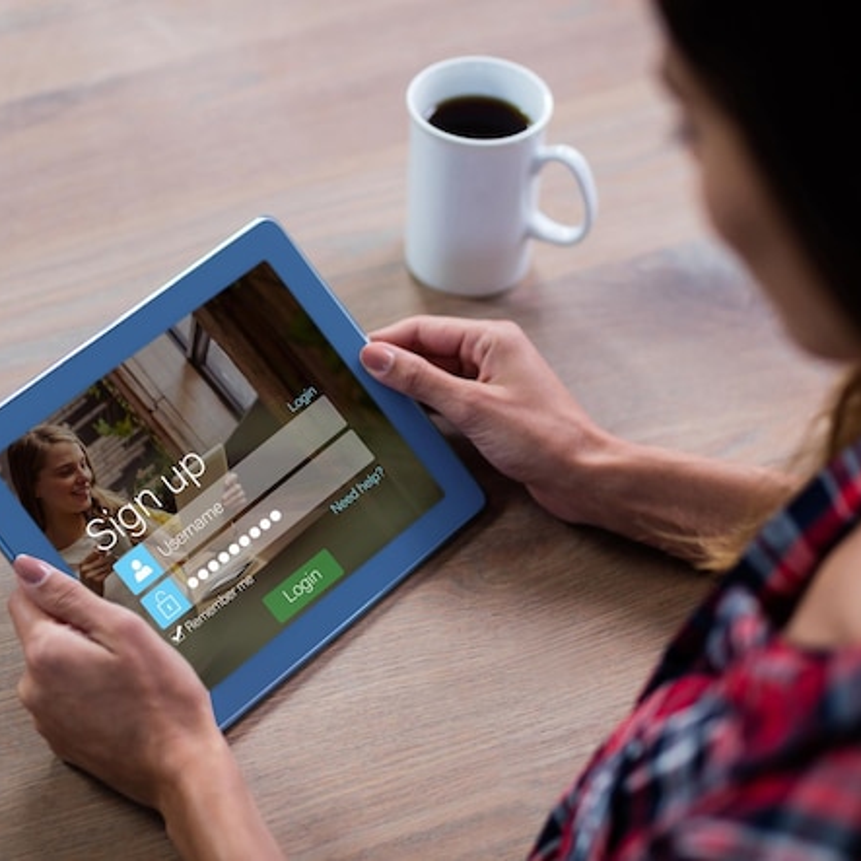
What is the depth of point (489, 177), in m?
1.021
